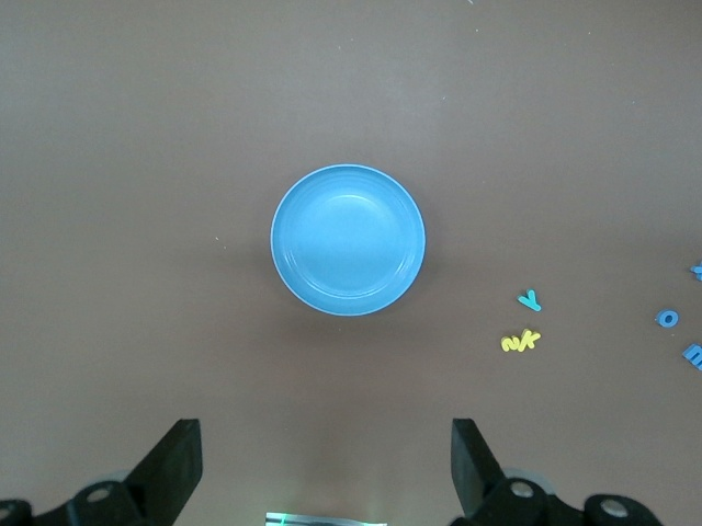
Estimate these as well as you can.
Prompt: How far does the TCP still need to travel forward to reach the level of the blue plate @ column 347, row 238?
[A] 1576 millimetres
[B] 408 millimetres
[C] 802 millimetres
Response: [B] 408 millimetres

